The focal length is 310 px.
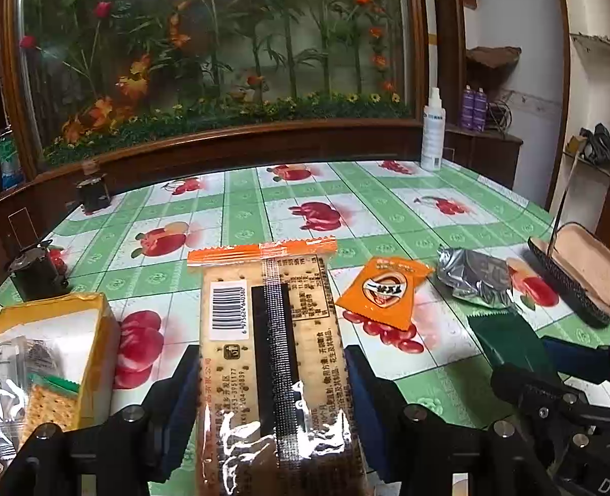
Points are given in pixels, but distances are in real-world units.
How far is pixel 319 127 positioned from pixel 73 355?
121.1 centimetres

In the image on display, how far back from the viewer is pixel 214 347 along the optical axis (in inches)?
4.16

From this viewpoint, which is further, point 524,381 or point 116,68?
point 116,68

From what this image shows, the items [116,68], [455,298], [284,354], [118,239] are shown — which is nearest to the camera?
[284,354]

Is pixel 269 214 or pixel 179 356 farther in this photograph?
pixel 269 214

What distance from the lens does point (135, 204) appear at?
19.25 inches

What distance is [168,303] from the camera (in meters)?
0.27

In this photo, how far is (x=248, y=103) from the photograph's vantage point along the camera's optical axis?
1180mm

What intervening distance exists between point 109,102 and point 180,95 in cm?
29.6

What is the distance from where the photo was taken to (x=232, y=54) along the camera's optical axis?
1.07m

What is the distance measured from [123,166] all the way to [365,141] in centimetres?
102.2

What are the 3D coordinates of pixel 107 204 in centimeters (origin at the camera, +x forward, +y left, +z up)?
(49.6, 36.4, 8.9)

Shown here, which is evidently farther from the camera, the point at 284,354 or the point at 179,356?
the point at 179,356

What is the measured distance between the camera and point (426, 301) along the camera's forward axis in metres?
0.27

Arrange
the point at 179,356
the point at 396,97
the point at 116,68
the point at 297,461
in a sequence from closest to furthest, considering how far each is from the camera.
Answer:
the point at 297,461, the point at 179,356, the point at 116,68, the point at 396,97

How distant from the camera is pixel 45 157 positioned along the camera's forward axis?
98.3 centimetres

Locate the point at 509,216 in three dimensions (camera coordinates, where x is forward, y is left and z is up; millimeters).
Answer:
(421, -328, 55)

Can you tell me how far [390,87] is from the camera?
4.208 feet

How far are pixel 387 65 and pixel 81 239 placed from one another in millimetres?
1405

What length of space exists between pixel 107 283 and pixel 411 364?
31.2 cm

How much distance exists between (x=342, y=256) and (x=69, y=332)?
0.913ft

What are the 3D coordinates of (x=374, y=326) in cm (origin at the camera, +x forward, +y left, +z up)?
(24.0, -5.6, -6.1)

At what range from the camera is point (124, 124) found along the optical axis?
1.05 m
